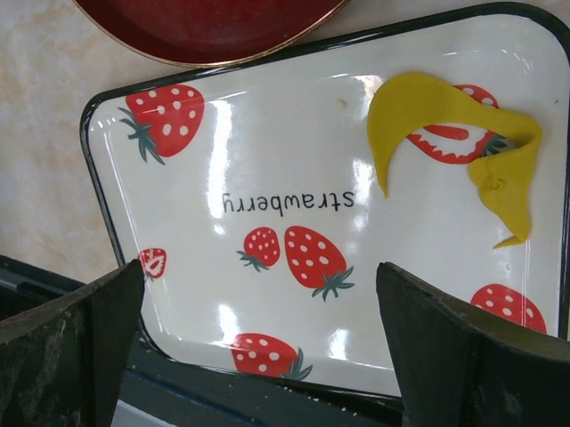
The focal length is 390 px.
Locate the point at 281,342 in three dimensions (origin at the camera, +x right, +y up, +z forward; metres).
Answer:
(-0.003, -0.116, 0.342)

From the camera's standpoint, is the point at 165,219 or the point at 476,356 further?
the point at 165,219

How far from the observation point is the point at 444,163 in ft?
0.789

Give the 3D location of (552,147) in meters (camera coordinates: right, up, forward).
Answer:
(0.146, 0.036, 0.214)

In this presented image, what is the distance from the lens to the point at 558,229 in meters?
0.228

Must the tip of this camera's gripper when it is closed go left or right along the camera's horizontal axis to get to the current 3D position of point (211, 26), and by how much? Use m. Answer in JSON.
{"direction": "left", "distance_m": 0.041}

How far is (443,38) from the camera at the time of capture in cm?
21.8

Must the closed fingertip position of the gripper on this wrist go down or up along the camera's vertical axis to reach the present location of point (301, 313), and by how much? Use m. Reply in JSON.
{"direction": "down", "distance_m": 0.062}

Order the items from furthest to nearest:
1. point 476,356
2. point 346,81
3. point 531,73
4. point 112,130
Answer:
point 112,130
point 346,81
point 531,73
point 476,356

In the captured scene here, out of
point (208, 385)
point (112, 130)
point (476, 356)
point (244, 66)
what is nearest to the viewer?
point (476, 356)

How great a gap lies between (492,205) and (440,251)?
0.044 m

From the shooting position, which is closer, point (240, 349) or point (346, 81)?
point (346, 81)

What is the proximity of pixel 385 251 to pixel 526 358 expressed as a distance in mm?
211

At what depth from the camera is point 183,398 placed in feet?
1.366

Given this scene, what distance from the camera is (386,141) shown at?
0.249 m

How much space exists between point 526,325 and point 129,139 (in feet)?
1.082

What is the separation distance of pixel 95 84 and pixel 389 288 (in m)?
0.306

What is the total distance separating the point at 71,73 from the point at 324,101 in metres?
0.232

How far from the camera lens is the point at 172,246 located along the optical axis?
35.0 cm

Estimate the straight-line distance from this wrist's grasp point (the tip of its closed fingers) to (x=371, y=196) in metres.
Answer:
0.139

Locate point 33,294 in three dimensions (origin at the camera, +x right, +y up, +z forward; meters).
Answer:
(-0.321, -0.104, 0.474)

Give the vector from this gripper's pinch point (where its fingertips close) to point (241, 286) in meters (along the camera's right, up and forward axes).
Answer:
(-0.028, -0.043, 0.187)

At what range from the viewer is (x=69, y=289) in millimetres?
443

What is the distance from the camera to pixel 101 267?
405 mm

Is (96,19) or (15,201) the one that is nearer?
(96,19)

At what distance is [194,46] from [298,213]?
0.470ft

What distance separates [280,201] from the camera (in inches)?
11.52
